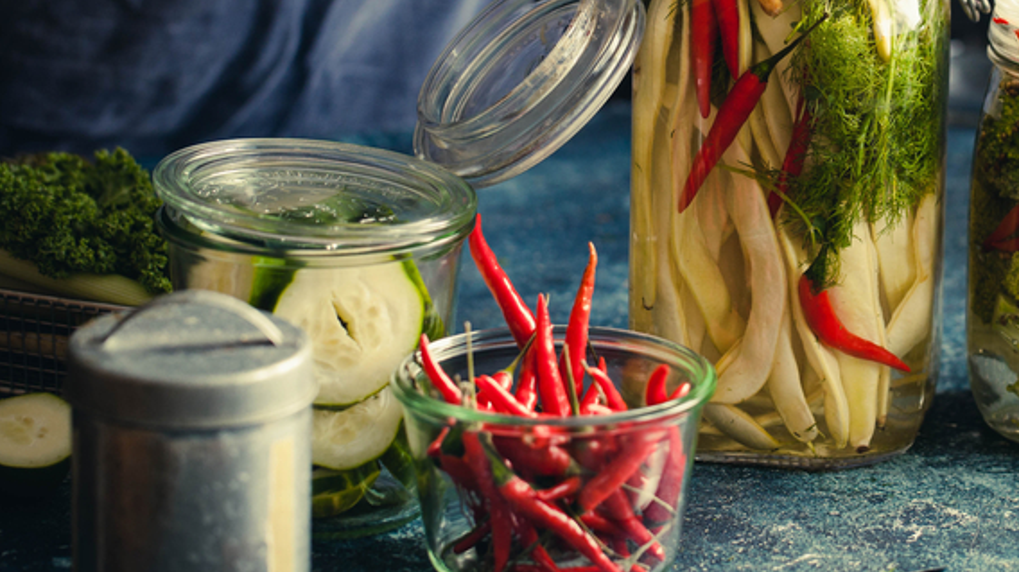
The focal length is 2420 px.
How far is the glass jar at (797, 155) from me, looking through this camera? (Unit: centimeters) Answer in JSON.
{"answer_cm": 83.4}
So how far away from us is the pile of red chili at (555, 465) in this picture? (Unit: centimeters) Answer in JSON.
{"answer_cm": 75.3}
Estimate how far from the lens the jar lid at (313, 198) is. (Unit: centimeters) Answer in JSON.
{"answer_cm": 81.9}
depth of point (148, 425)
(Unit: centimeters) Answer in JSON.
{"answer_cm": 69.6}
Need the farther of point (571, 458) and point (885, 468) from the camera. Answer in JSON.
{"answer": "point (885, 468)"}
